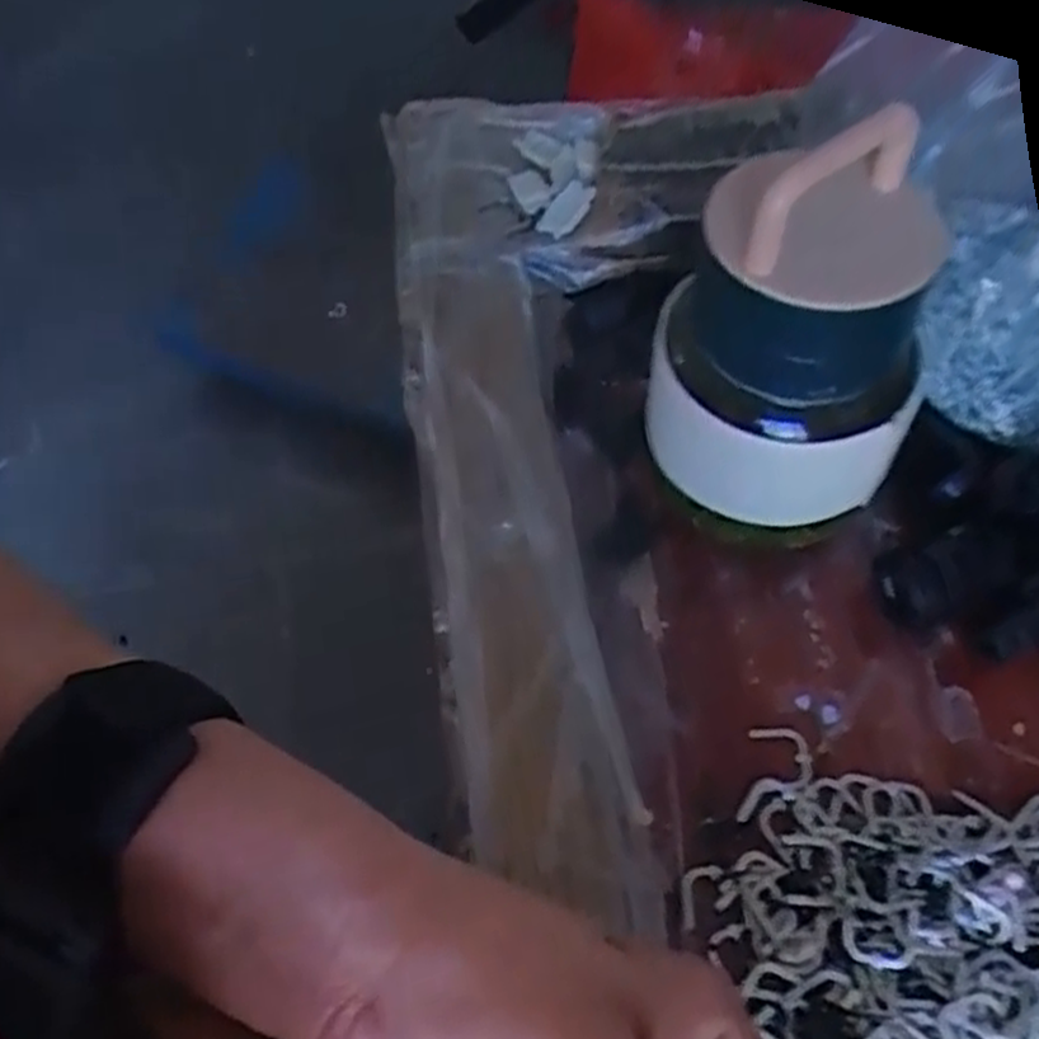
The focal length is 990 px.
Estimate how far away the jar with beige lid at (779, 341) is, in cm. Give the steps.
Edge pixels: (887, 105), (809, 525)
Physical span ≈ 12.3 cm
Apparent span = √((887 - 809)² + (525 - 105)²) = 427 px
Distance = focal length × physical span / apparent span = 990 × 12.3 / 427 = 28.5 cm
